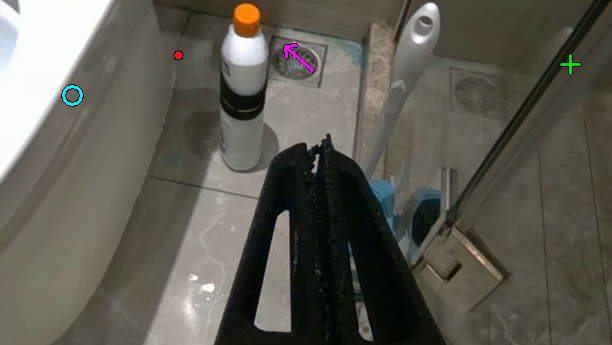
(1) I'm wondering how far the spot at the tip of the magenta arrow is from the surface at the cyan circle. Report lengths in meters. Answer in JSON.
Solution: {"estimate_m": 0.588}
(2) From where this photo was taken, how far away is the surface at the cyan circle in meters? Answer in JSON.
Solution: {"estimate_m": 0.424}
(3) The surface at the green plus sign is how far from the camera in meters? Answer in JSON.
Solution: {"estimate_m": 0.325}
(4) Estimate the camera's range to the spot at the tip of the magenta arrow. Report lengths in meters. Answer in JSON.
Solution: {"estimate_m": 0.974}
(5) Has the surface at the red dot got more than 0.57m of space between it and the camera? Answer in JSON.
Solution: {"estimate": true}
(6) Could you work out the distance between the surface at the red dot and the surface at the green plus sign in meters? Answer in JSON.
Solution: {"estimate_m": 0.715}
